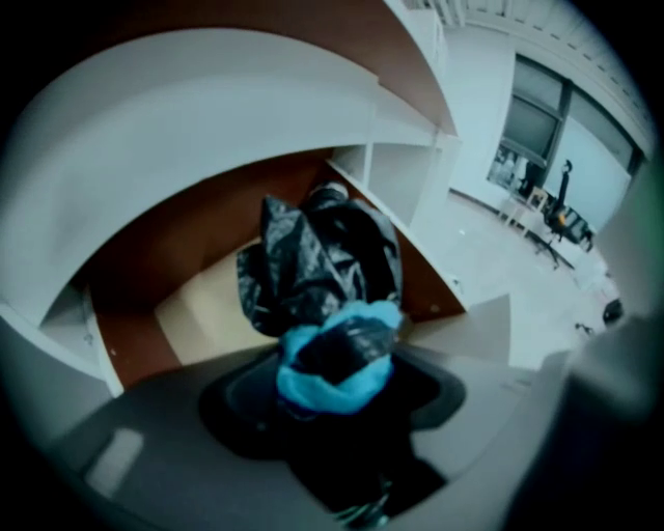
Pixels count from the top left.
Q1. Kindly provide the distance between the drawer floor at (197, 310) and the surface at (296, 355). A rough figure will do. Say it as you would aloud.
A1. Fifteen centimetres

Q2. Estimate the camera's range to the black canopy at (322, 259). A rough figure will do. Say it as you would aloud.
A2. Nine centimetres

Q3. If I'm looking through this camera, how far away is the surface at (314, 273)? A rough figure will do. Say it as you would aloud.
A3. Nine centimetres

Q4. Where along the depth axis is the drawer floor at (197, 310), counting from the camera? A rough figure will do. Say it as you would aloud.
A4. Fourteen centimetres

